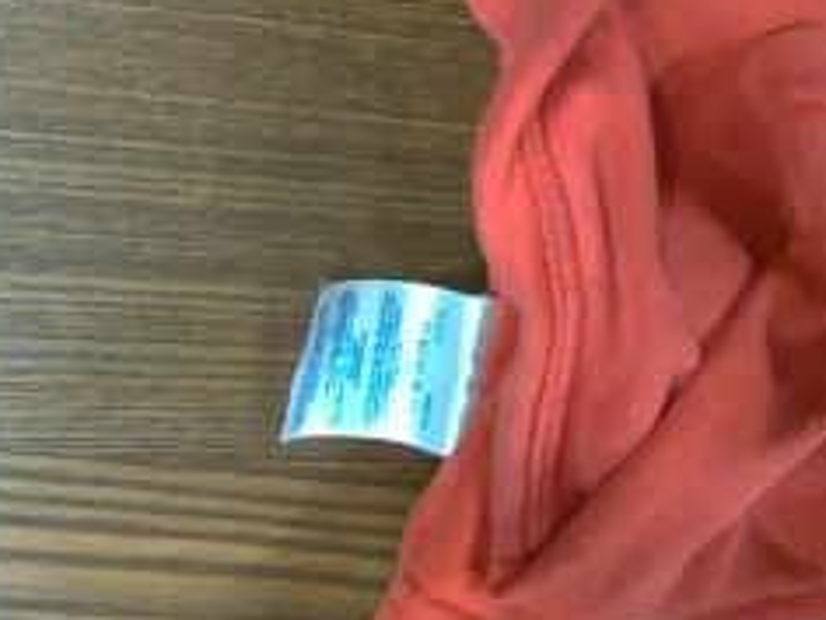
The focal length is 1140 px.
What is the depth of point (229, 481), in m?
0.226
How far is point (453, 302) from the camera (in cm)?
22.0
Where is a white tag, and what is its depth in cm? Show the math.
Position in the image: (400, 334)
Edge pixels: (307, 354), (476, 382)
Apparent size = √((476 - 307)² + (382 - 354)²) = 171 px
Real size ≈ 3.3 cm
Depth = focal length · real size / apparent size = 1140 · 3.3 / 171 = 22.0 cm
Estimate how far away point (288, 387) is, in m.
0.223
